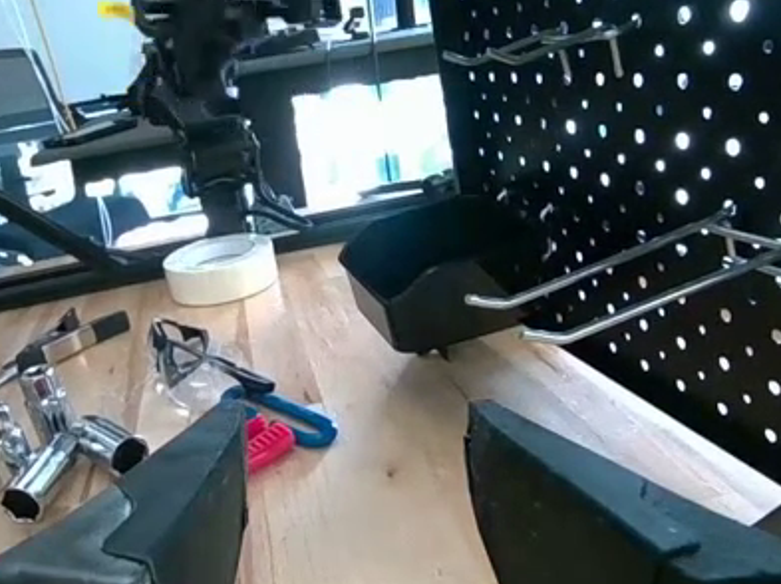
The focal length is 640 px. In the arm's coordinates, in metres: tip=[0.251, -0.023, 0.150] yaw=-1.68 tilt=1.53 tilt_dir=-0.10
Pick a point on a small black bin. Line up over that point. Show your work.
Small black bin: at (428, 283)
Going straight down, the gripper lands: below the picture
Gap right in the picture ~ 0.058 m
Gap up in the picture ~ 0.292 m
Picture right, in the arm's axes = (cos(yaw), sin(yaw)) = (cos(-1.68), sin(-1.68)) = (-0.109, -0.994)
Picture up, in the arm's axes = (-sin(yaw), cos(yaw)) = (0.994, -0.109)
Move = gap right * picture right + gap up * picture up = 0.058 * (-0.109, -0.994) + 0.292 * (0.994, -0.109) = (0.284, -0.089) m
Goal = tip + move = (0.251, -0.023) + (0.284, -0.089) = (0.535, -0.112) m
Distance to move = sqrt(0.284**2 + (-0.089)**2) = 0.298 m
Lined up before moving (within 0.02 m)? 0.298 >= 0.02, so no
